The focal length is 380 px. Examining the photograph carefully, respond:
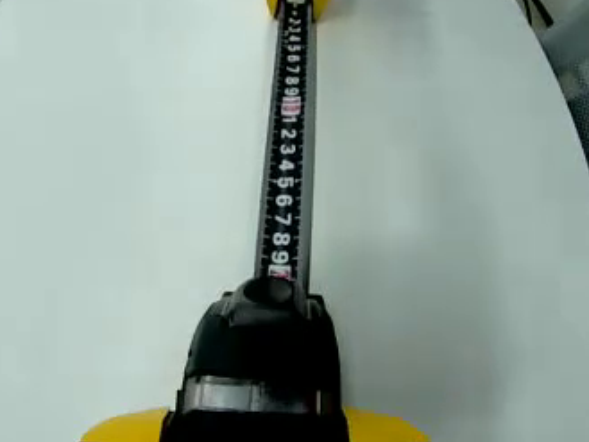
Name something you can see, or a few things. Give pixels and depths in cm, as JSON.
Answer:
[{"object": "black tape measure case", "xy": [258, 403], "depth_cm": 8.2}]

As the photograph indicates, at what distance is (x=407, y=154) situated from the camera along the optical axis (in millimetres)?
224

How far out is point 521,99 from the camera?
0.258 m

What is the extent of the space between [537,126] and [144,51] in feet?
1.012

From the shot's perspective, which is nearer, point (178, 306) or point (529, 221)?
point (178, 306)

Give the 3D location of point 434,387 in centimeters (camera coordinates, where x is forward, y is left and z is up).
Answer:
(17.3, -7.4, -8.5)

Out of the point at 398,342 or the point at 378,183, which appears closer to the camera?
the point at 398,342

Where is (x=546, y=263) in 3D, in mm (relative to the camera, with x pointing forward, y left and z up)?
(204, -164, -26)

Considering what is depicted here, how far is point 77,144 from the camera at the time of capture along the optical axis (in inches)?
8.39

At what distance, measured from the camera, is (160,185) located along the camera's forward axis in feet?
0.673

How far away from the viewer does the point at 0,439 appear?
0.454 ft

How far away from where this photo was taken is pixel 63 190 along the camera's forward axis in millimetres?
200

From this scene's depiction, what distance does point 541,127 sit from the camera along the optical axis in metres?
0.248

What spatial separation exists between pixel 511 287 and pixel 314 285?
0.120 m

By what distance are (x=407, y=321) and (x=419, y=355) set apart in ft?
0.063

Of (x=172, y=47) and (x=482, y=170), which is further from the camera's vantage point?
(x=172, y=47)

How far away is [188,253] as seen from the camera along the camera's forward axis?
0.626 feet

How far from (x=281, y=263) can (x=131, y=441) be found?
4.59 inches
